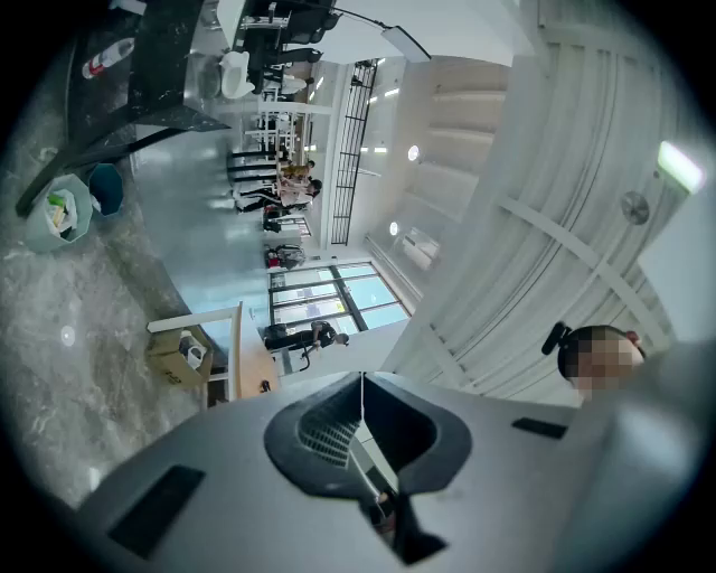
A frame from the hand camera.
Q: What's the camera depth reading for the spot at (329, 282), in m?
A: 6.60 meters
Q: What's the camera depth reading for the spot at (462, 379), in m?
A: 2.00 meters
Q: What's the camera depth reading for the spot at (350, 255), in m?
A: 7.80 meters
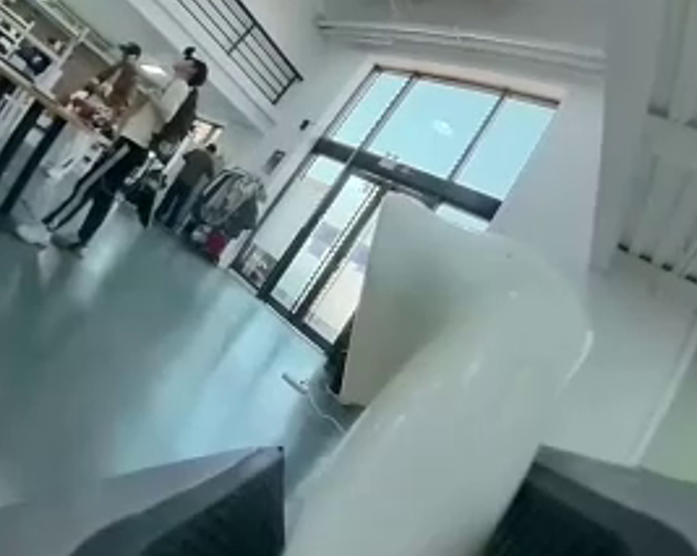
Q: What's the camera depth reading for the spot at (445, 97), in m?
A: 5.88 meters
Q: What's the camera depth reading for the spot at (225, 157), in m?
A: 7.37 meters
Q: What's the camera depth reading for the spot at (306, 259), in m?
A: 6.02 meters
